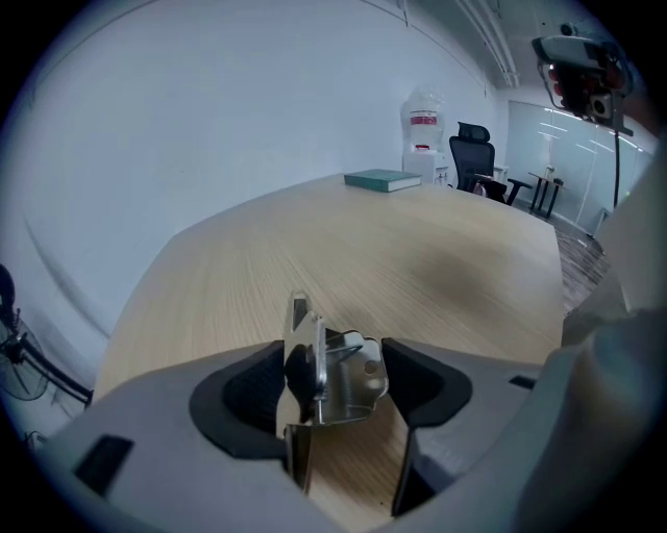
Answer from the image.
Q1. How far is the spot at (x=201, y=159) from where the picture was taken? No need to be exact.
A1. Roughly 51 centimetres.

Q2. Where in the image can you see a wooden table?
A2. (x=418, y=240)

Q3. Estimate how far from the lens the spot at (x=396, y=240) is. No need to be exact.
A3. 23 centimetres or so.

